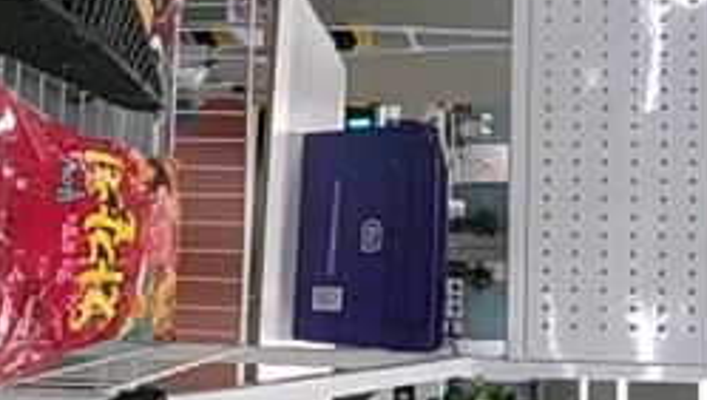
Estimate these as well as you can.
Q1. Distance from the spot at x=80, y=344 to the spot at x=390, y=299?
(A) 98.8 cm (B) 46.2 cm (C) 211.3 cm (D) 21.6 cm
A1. (A)

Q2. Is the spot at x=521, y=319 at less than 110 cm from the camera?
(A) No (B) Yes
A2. (B)

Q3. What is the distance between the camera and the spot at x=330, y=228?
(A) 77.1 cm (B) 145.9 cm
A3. (B)

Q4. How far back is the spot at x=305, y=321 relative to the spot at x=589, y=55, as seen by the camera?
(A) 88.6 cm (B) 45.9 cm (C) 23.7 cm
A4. (A)

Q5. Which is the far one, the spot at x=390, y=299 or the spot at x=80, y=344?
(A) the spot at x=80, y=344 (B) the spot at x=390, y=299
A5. (B)

